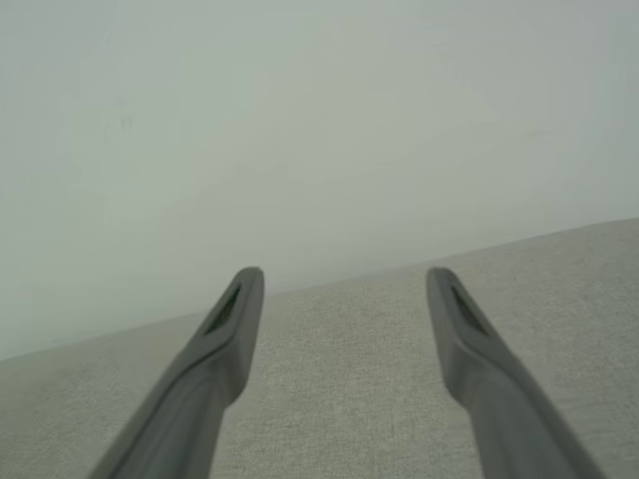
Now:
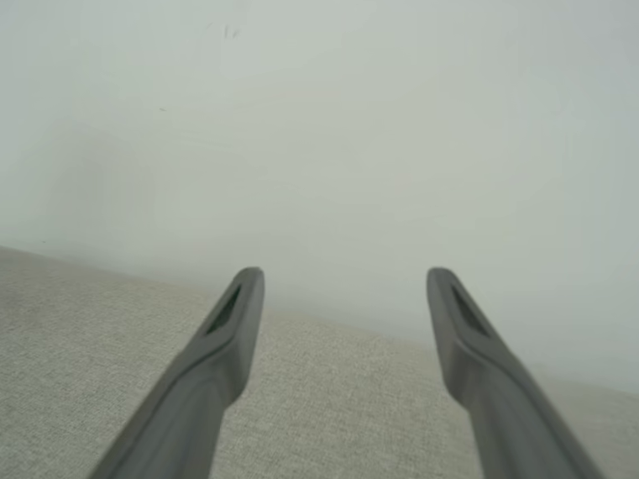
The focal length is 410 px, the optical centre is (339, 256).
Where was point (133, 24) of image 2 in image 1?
[46, 144]
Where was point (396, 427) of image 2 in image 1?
[332, 325]
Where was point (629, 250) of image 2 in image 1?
[462, 155]
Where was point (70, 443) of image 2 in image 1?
hidden
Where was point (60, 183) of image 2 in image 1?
[41, 288]
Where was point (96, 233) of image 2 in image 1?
[88, 313]
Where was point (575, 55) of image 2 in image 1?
[364, 43]
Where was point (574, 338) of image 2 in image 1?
[459, 229]
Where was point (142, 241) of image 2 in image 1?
[127, 303]
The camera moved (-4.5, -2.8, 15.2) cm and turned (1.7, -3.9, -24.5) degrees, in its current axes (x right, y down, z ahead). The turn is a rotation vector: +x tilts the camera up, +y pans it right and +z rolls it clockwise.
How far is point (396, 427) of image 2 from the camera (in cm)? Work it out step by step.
In image 1: (332, 325)
Lens distortion: small
Corrected for the turn = (332, 325) rotated by (-1.7, 3.9, 24.5) degrees = (328, 334)
Disparity in y = 334 - 427 = -93 px
Pixels from centre = 334 - 256 = 78 px
Depth = (focal length * move down - pixels from centre * move ahead) / disparity = (410 * (-2.8) - 78 * 15.2) / (-93) = (-1148 - 1185.6) / (-93) = -2333.6 / (-93) = 25.1 cm
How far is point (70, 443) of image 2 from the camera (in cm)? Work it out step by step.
In image 1: hidden, so can't triangulate
Estimated depth ~ 21.5 cm
